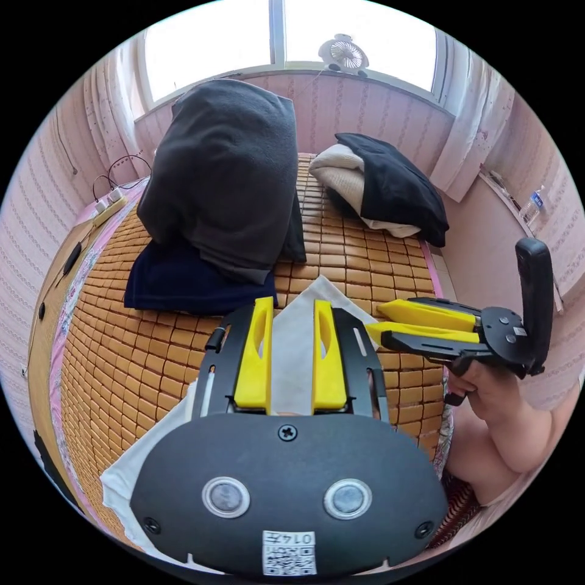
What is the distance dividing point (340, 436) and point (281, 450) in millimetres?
19

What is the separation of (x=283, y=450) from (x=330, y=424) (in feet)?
0.06

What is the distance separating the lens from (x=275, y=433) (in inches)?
1.76

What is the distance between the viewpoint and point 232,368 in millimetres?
72

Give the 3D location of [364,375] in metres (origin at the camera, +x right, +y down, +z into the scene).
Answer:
(0.031, 0.035, 0.069)

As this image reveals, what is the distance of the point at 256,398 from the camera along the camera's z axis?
0.06 metres

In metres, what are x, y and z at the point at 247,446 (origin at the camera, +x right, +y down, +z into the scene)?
(-0.015, 0.046, 0.040)

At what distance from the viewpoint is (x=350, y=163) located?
19.3 cm

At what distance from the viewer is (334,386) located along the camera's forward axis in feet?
0.22

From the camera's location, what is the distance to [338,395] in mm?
62

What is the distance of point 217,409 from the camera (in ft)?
0.18

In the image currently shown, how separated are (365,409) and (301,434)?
28 mm

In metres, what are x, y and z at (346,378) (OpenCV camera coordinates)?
(0.022, 0.035, 0.069)

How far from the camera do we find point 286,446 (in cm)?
4.1

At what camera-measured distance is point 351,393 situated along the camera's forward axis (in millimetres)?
63
